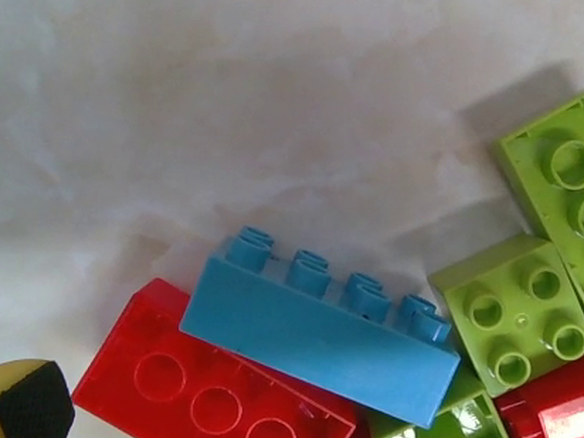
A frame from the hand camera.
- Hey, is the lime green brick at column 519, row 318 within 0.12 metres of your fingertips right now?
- Yes.
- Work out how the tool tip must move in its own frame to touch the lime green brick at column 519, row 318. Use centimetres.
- Move 4.6 centimetres to the right, 2.0 centimetres down and 4.5 centimetres forward.
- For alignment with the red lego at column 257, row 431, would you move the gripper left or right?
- For the red lego at column 257, row 431, it's left.
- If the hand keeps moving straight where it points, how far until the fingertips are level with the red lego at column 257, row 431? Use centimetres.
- I'd say 3.0 centimetres.
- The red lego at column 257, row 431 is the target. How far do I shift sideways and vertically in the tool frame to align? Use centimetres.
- Aligning the claw with the red lego at column 257, row 431 in the end effector's frame takes 2.1 centimetres to the left and 4.5 centimetres down.
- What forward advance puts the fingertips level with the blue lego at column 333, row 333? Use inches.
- About 1.2 inches.
